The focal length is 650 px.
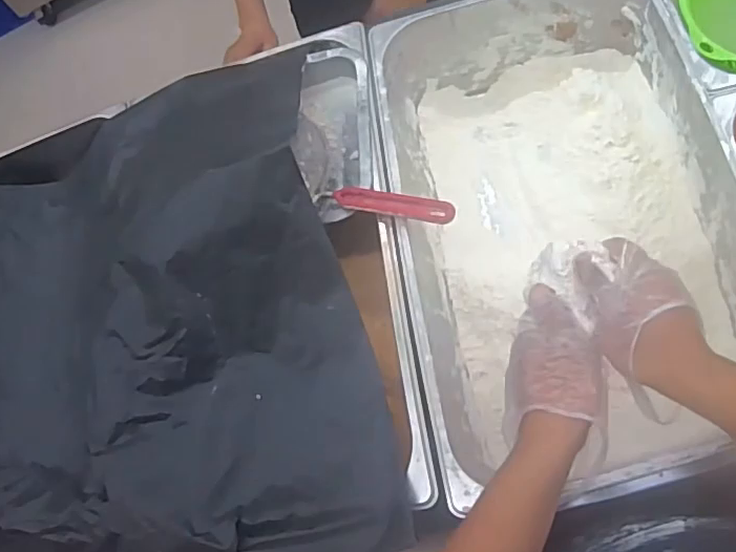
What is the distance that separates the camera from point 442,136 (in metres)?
0.780

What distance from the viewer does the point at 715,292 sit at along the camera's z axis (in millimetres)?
617

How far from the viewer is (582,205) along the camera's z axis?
69.9 cm

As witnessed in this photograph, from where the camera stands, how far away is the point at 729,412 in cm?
38.3

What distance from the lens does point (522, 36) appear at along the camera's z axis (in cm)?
71.4

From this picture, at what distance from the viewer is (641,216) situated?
64.8 centimetres

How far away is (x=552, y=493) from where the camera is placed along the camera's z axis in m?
0.436

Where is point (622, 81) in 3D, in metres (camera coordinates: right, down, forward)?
(0.298, -0.228, 0.700)

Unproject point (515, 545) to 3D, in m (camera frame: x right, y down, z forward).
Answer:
(0.093, 0.189, 0.413)

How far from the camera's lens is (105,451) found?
24.79 inches

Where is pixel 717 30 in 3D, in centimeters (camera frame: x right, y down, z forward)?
(44.6, -31.4, 70.5)

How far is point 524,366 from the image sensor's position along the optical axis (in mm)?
467
